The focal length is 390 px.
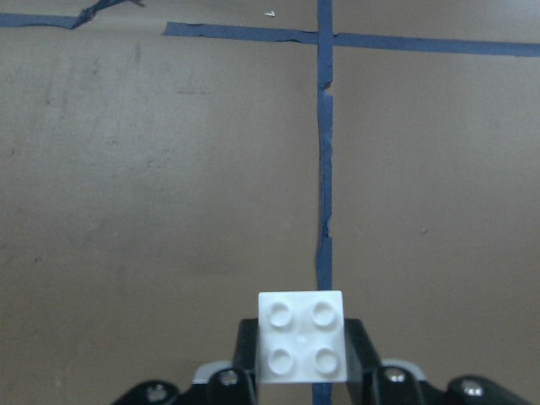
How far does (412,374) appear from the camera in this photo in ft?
0.373

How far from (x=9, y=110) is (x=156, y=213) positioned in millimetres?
113

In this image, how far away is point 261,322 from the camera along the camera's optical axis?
140 millimetres

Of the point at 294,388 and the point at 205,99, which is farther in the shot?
the point at 205,99

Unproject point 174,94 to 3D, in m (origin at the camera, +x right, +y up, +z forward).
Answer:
(-0.062, 0.065, 0.240)

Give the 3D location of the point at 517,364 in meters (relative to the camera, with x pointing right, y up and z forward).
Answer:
(0.129, -0.088, 0.207)

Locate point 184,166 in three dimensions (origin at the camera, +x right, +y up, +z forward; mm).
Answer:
(-53, 19, 229)

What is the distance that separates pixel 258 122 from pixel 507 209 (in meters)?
0.156

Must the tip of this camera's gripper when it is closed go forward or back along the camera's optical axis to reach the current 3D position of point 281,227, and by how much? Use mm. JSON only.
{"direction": "forward", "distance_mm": 62}

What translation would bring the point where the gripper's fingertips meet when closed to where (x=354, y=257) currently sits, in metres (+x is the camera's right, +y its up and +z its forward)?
(0.034, 0.028, 0.059)

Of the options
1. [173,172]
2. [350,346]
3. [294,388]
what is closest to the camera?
[350,346]

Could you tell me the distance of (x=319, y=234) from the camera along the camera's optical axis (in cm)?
22.1

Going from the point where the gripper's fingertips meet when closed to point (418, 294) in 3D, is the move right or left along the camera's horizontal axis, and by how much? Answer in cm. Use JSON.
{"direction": "right", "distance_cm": 6.8}

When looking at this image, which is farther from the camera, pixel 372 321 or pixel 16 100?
pixel 16 100

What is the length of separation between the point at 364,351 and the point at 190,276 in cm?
11.2

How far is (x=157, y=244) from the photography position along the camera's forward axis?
21.6 centimetres

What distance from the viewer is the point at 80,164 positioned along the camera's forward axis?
0.744 feet

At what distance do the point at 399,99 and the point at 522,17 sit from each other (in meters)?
0.112

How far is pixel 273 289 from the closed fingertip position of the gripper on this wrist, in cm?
5.5

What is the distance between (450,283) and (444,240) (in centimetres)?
2.4

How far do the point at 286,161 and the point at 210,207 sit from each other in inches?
2.06

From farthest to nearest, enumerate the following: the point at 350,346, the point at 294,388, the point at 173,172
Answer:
1. the point at 173,172
2. the point at 294,388
3. the point at 350,346

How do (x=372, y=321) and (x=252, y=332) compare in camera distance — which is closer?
(x=252, y=332)

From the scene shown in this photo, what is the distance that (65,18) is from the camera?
0.826ft

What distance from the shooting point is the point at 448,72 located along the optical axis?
25.1 centimetres

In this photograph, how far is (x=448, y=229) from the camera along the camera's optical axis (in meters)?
0.224

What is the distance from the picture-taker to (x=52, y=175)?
0.224m
